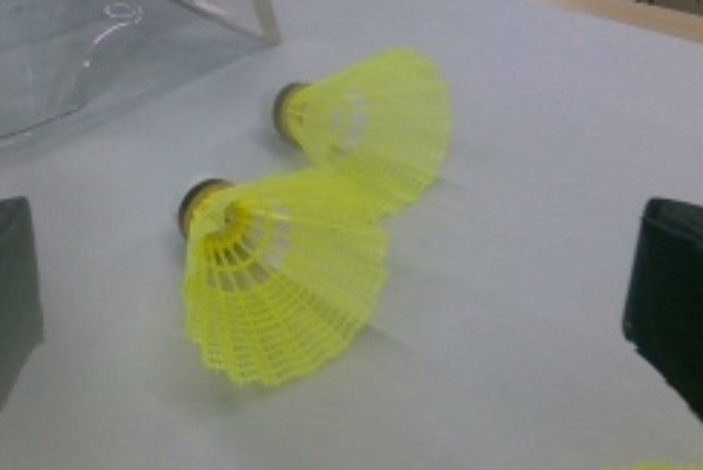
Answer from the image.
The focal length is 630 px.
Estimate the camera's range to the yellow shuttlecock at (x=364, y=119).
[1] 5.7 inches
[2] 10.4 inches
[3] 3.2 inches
2

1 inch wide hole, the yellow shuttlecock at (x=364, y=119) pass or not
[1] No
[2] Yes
1

